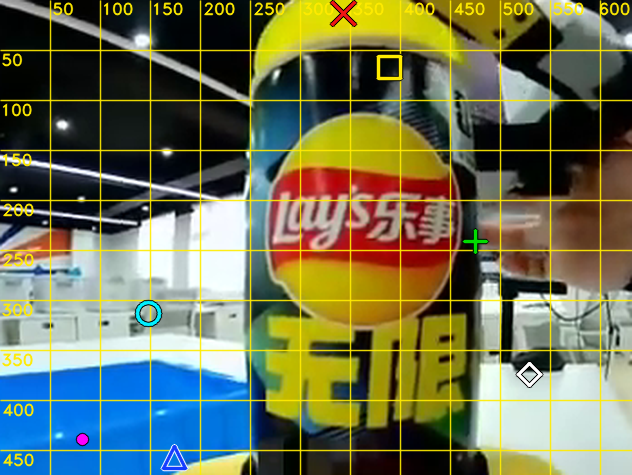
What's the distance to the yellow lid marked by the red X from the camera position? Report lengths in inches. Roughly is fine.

~3 in

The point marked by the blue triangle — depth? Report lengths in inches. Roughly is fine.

~7 in

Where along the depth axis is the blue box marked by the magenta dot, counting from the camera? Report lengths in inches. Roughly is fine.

~6 in

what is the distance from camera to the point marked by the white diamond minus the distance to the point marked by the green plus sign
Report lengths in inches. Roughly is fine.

~17 in

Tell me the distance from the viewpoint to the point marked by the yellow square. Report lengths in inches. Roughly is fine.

~3 in

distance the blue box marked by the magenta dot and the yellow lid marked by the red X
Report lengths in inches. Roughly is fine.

~8 in

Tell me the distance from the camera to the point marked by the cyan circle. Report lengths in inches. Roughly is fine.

~98 in

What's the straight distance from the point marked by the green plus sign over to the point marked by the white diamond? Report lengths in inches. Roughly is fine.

~22 in

